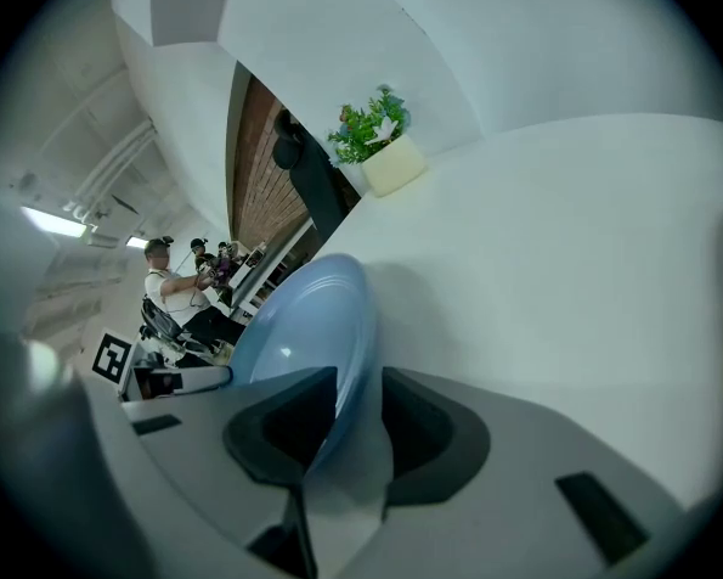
(1) Depth reading at the plate at pixel (304, 338)?
Options: 19 cm | 28 cm | 12 cm
Solution: 19 cm
(2) How far away from the viewer does the point at (395, 302) sit?
Options: 16 cm | 28 cm
Solution: 16 cm
(3) What's the distance from my viewpoint to the point at (490, 228)?
Options: 28 cm | 20 cm | 13 cm | 9 cm
Solution: 13 cm
(4) Judge whether the point at (513, 282) lies more than 18 cm away from the camera.
Options: Yes | No
Solution: No
